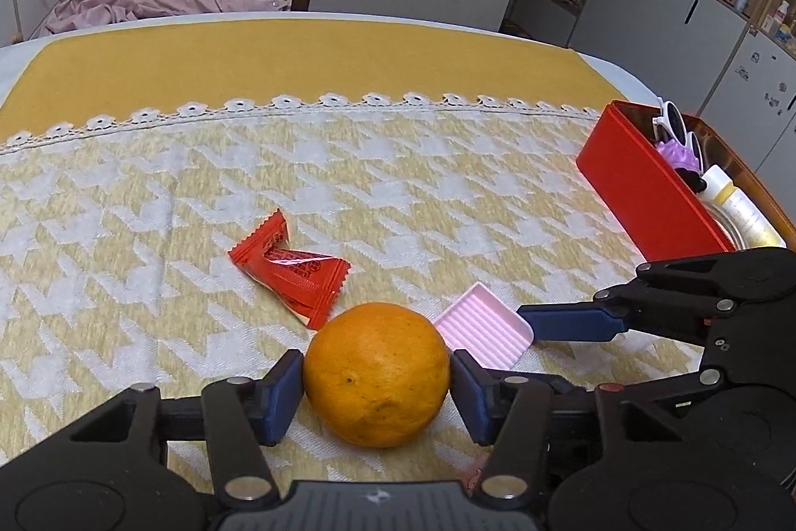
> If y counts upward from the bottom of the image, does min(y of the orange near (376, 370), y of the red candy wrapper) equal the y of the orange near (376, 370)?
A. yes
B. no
A
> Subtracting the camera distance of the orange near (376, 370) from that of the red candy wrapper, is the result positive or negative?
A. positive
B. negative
A
